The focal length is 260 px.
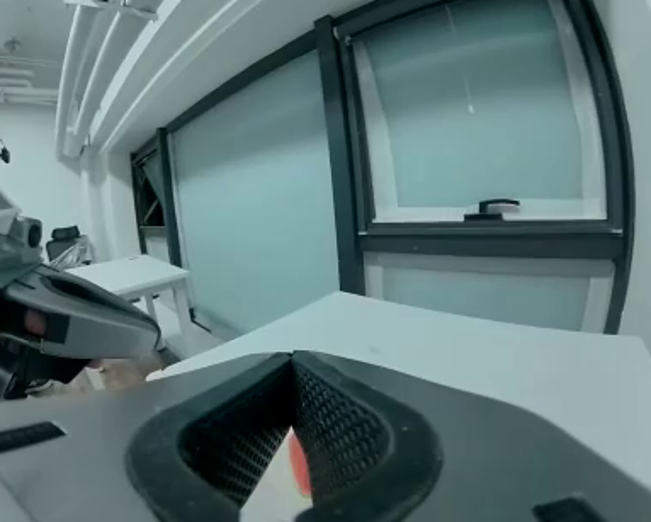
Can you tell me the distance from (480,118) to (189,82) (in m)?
1.434

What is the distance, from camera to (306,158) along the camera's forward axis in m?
1.087

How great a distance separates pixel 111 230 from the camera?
9.171ft

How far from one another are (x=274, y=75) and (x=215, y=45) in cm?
33.4

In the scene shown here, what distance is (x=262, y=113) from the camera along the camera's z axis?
117.1 cm

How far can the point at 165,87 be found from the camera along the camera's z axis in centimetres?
109.8

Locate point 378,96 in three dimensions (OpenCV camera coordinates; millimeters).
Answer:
(212, -607, 845)

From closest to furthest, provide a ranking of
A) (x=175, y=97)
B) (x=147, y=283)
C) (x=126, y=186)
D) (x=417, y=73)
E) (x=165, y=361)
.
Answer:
1. (x=417, y=73)
2. (x=147, y=283)
3. (x=175, y=97)
4. (x=165, y=361)
5. (x=126, y=186)

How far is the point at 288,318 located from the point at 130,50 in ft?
5.370

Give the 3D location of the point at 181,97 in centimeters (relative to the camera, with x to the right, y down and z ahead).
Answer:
(-91.1, -104.3, 128.8)

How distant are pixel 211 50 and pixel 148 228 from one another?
252.8cm

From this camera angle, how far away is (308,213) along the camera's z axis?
1154 mm

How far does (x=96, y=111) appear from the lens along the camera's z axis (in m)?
1.512

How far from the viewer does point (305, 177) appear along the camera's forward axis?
1118 mm

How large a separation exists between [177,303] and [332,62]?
4.265ft

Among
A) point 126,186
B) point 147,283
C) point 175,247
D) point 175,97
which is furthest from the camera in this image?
point 126,186

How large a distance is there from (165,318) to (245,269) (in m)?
1.375

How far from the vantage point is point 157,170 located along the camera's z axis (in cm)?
226.0

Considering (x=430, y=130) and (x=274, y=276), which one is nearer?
(x=430, y=130)

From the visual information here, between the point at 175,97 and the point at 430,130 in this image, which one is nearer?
the point at 430,130

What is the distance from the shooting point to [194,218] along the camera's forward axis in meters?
1.812

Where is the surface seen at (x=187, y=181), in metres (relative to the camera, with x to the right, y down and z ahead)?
(-1.076, -0.619, 1.772)
